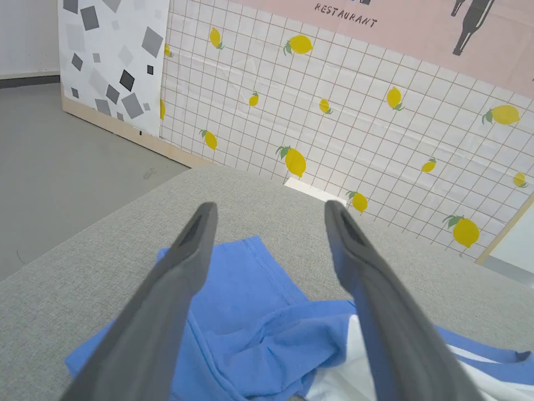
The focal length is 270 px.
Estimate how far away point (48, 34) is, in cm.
141.8
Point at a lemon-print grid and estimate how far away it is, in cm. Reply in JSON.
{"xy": [350, 111], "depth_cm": 82.6}
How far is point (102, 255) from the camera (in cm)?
25.3
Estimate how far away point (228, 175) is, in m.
0.45
